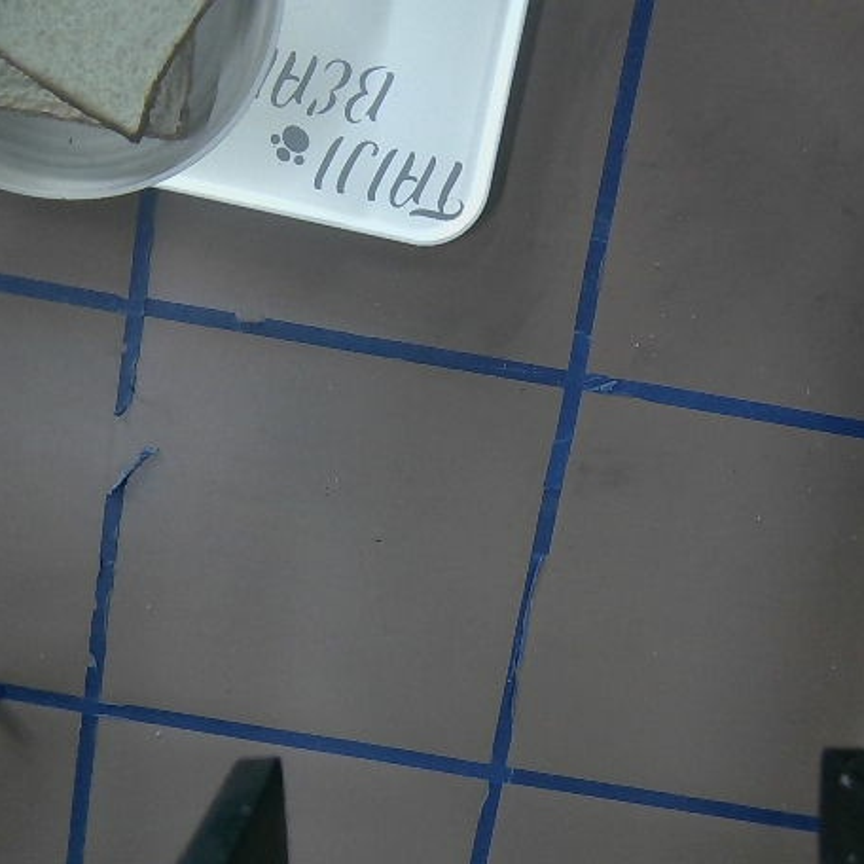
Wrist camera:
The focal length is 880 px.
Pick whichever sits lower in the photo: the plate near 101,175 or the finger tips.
The finger tips
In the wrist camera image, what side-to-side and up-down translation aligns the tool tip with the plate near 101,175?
Left by 19 cm and up by 16 cm
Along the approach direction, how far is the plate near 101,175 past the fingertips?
26 cm
